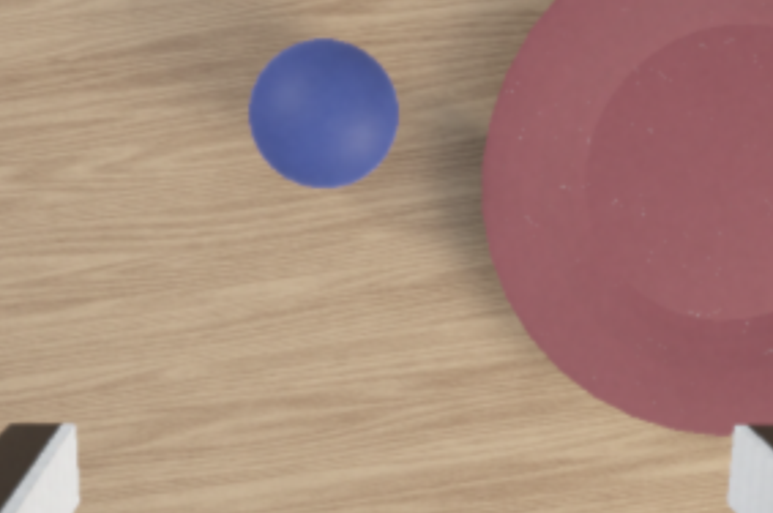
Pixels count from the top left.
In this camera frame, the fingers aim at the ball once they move up.
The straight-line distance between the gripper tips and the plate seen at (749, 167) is 35.4cm.
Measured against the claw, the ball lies left.
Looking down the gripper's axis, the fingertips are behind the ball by 22.9cm.
